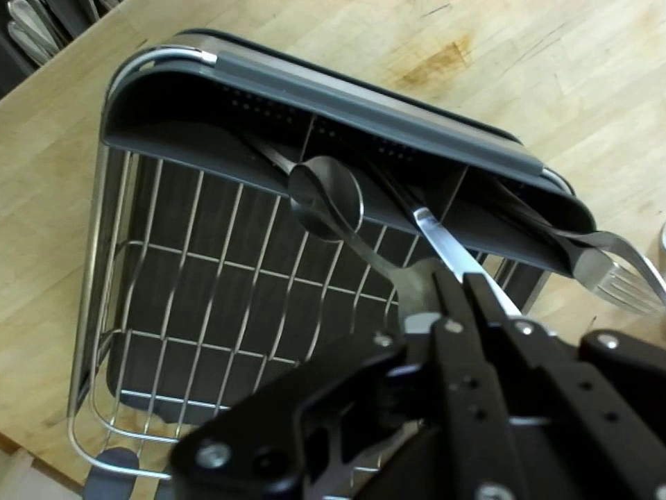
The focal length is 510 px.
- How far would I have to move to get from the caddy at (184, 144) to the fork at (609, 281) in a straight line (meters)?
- 0.280 meters.
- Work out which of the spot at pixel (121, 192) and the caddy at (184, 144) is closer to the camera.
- The caddy at (184, 144).
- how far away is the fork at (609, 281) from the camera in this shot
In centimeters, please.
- 32.4 centimeters.
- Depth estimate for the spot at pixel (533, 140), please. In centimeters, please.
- 44.8 centimeters.
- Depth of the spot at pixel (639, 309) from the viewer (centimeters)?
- 32.0 centimeters.
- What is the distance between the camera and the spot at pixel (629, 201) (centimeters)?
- 48.1 centimeters.
